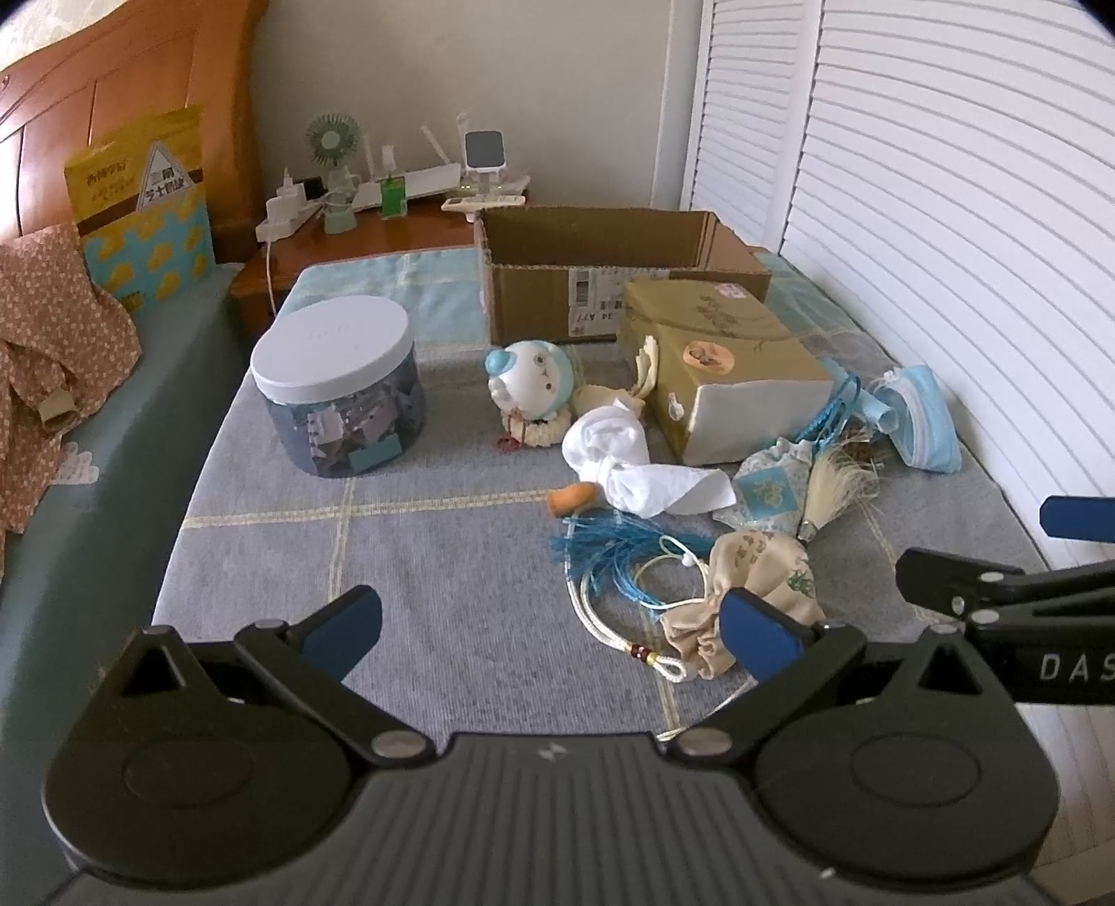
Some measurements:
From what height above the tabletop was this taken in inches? 8.3
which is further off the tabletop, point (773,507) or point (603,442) point (603,442)
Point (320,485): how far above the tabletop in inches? 0.0
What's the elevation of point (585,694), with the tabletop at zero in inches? 0.0
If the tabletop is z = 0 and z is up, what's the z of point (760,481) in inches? 0.7
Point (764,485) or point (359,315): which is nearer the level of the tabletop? point (764,485)
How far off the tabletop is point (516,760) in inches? 5.8
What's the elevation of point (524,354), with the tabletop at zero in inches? 2.2
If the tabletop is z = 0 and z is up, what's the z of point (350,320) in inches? 2.7
